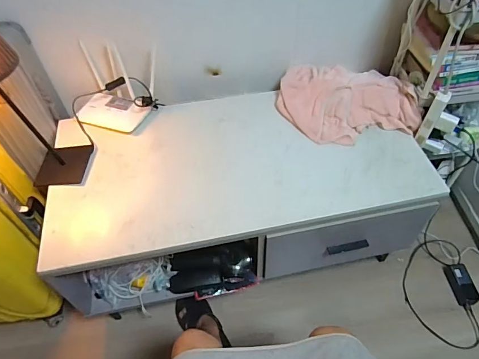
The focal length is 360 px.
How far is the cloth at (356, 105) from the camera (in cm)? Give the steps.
Edges: (275, 102), (421, 110)
True size ≈ 44.3 cm
Apparent size = √((421 - 275)² + (110 - 102)²) = 146 px
Distance from the camera = focal length · true size / apparent size = 360 · 44.3 / 146 = 109.2 cm
